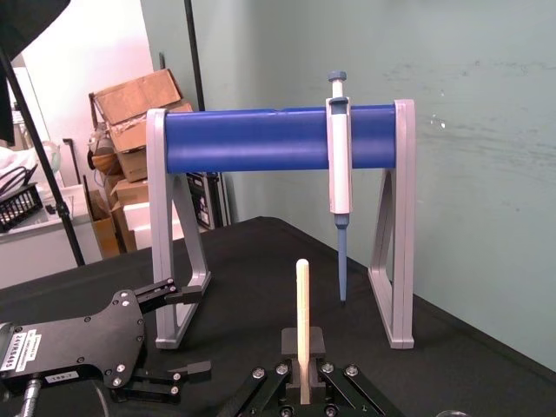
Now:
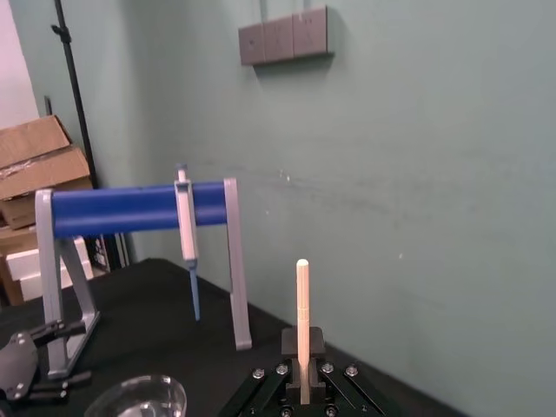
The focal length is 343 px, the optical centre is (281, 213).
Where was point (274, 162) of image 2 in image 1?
[423, 103]
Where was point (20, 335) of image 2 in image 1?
[124, 295]
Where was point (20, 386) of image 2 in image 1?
[121, 368]
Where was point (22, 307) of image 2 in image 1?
[134, 256]
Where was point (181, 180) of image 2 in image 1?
[337, 96]
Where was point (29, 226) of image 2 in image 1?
[143, 179]
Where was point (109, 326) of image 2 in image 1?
[221, 290]
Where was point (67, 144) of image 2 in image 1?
[178, 99]
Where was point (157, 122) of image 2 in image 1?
[271, 67]
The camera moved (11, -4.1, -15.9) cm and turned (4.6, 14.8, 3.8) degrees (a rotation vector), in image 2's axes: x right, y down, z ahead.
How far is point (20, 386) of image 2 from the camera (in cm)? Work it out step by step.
In image 1: (121, 368)
Lens distortion: small
Without the rotation = (121, 368) rotated by (-4.6, -14.8, -3.8) degrees = (-1, 451)
Parallax in y = 451 - 386 = 65 px
Pixels from centre = 451 - 213 = 238 px
Depth = (focal length * move down - pixels from centre * move ahead) / parallax = (343 * (-4.1) - 238 * (-15.9)) / 65 = (-1406.3 - (-3784.2)) / 65 = 2377.9 / 65 = 36.6 cm
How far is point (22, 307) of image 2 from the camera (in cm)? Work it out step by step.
In image 1: (134, 256)
Lens distortion: small
Without the rotation = (134, 256) rotated by (-4.6, -14.8, -3.8) degrees = (14, 309)
Parallax in x = 14 - 22 = -8 px, too small to triangulate
Estimated depth ~ 69.8 cm
